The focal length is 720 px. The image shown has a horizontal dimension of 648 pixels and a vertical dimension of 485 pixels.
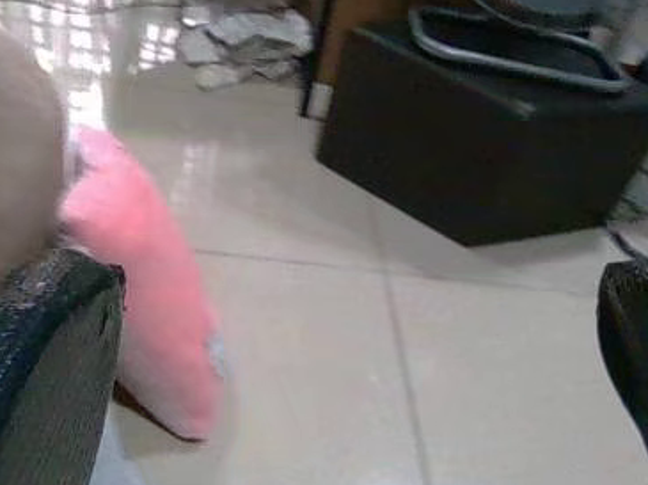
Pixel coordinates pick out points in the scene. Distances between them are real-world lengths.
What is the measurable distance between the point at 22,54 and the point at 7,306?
0.89m

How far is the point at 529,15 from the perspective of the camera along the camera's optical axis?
1162mm

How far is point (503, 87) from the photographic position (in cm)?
113.2

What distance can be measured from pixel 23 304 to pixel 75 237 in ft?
2.20

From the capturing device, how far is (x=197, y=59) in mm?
1565

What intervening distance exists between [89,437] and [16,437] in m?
0.03

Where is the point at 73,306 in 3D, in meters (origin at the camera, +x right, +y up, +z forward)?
(-0.027, -0.007, 0.079)

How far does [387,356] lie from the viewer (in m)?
1.06

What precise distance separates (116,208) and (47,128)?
0.13m

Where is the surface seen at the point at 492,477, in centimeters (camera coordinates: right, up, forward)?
(22.0, -30.5, 94.8)

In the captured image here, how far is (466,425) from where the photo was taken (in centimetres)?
99.6

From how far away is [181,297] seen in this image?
84.2 cm

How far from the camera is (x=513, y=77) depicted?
3.826 feet

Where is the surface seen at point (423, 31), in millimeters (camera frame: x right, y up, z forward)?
(167, 355, 1205)

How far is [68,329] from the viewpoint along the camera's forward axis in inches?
3.02

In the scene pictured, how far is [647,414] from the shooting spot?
9.2cm

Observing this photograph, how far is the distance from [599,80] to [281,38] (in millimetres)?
677
